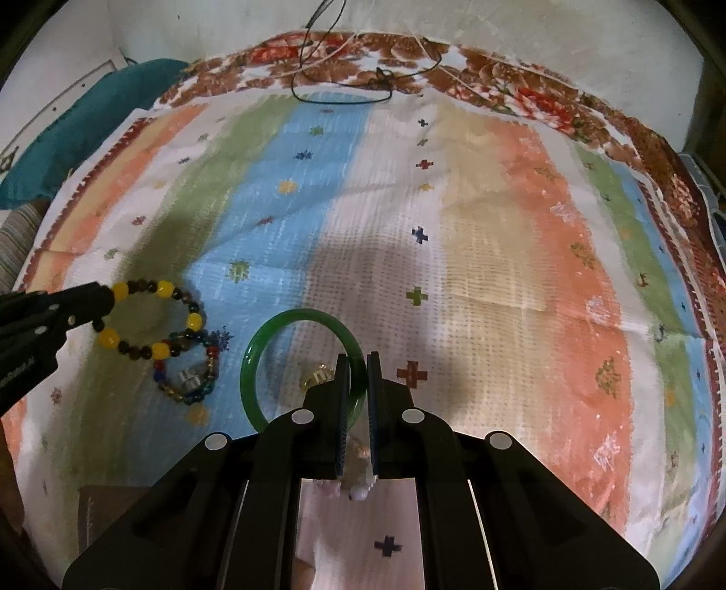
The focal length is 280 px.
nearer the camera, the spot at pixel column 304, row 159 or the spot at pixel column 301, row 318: The spot at pixel column 301, row 318
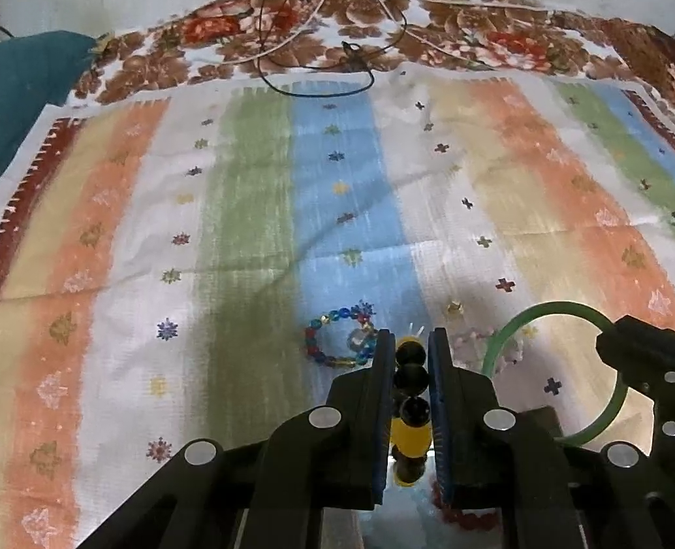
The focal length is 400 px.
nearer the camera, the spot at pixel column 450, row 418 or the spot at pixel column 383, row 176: The spot at pixel column 450, row 418
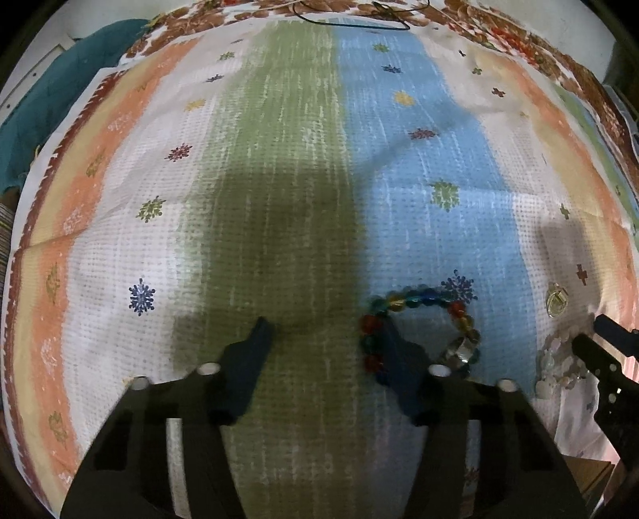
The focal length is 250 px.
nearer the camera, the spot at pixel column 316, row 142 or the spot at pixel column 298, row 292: The spot at pixel column 298, row 292
